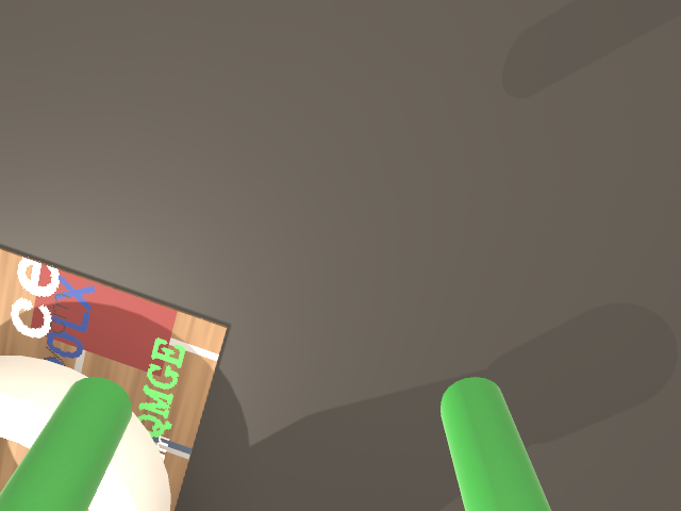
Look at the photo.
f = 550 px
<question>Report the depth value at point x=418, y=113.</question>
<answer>Measured from the camera, point x=418, y=113 is 17.0cm away.</answer>
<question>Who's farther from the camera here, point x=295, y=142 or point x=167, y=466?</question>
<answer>Ranking point x=295, y=142 and point x=167, y=466 by depth, the farther comes out as point x=167, y=466.</answer>
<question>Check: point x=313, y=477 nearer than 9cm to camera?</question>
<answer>No</answer>
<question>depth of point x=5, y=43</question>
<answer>The depth of point x=5, y=43 is 17.7cm.</answer>
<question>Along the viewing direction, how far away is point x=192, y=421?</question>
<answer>Along the camera's viewing axis, point x=192, y=421 is 20.8cm out.</answer>
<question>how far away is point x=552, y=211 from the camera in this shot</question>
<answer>The range from the camera to point x=552, y=211 is 17.4cm.</answer>
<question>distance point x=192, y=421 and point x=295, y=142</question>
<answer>Between point x=192, y=421 and point x=295, y=142, the distance is 11.1cm.</answer>
